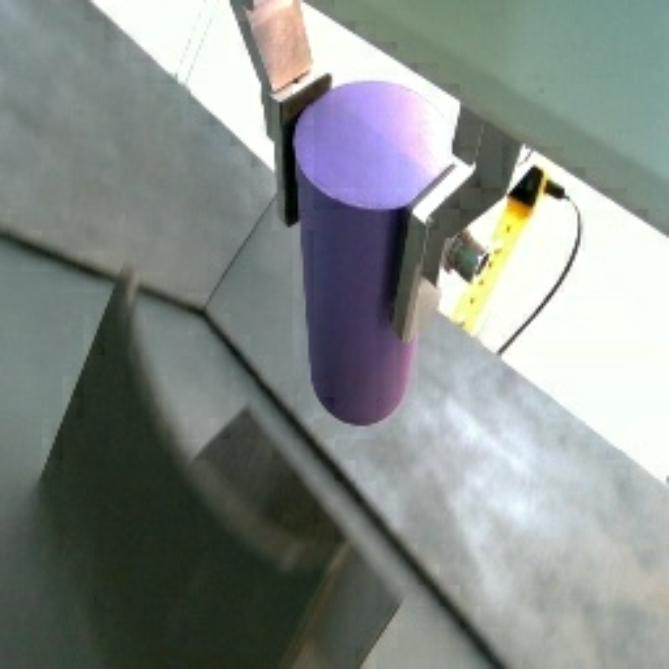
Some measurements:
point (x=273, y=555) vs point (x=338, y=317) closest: point (x=273, y=555)
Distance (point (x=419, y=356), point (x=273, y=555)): 13 inches
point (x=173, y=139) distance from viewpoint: 18 inches
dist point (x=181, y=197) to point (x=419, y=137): 15 inches
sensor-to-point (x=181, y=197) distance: 18 inches
